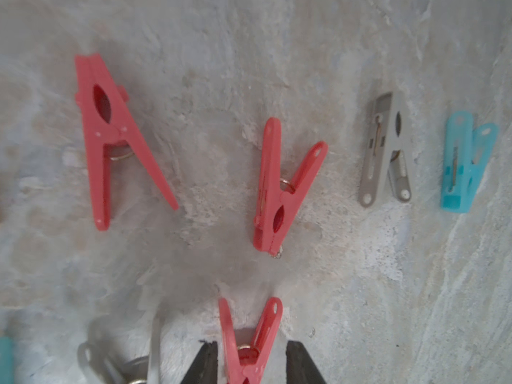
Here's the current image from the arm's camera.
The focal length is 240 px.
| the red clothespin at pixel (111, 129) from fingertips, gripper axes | 5 cm left, 7 cm up, 2 cm forward |
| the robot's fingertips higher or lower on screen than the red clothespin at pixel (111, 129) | lower |
